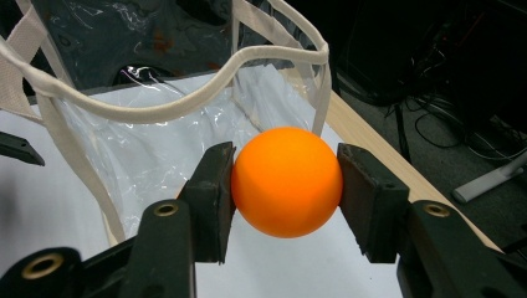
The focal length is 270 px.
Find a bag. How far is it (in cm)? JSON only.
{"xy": [180, 76], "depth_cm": 46.1}
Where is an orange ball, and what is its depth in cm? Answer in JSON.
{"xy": [286, 178], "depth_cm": 8.2}
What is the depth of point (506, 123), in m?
1.550
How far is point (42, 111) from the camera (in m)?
0.140
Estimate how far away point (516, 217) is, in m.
1.196
